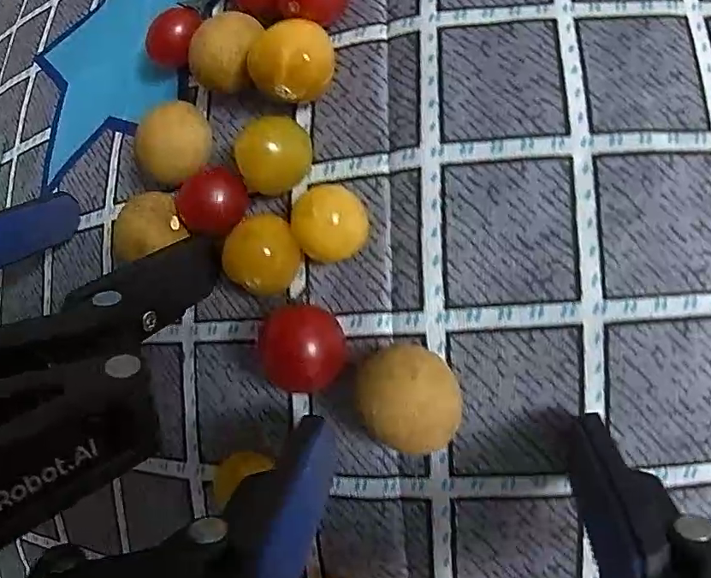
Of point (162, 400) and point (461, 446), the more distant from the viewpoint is point (162, 400).
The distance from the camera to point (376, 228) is 140 millimeters.
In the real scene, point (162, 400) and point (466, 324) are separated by 101 millimeters, point to point.
